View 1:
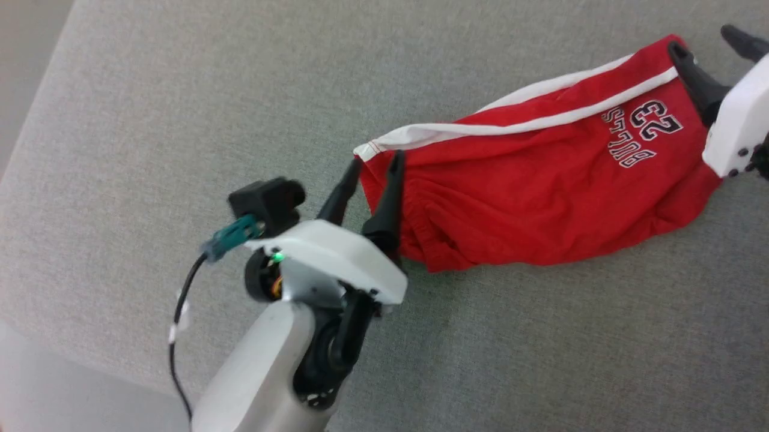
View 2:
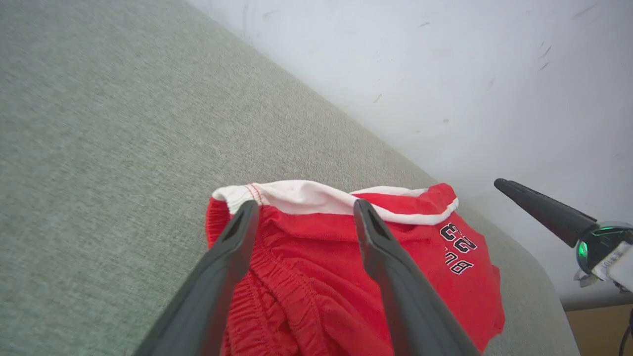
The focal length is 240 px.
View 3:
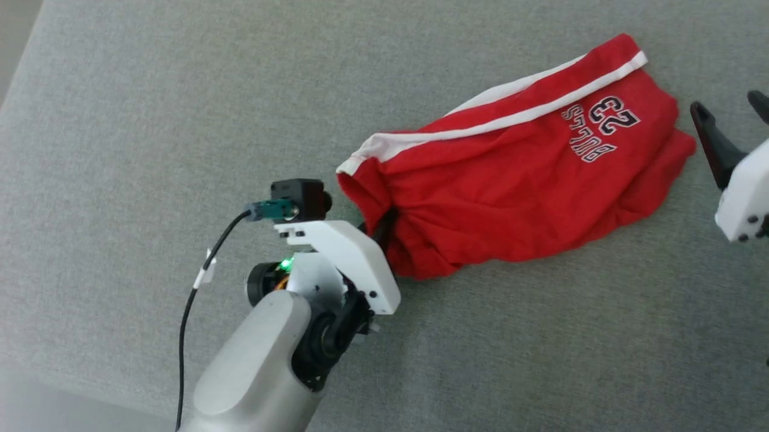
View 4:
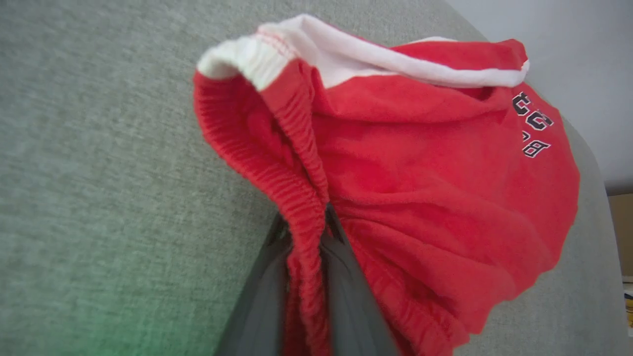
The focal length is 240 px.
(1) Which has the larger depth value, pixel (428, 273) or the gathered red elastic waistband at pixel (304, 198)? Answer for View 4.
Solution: Pixel (428, 273) is farther.
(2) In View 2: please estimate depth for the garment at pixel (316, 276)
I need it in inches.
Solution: The garment at pixel (316, 276) sits about 6.0 inches away.
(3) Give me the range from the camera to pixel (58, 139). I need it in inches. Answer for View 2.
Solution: About 5.1 inches.
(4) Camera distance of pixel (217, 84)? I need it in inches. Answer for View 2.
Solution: It's 8.7 inches away.
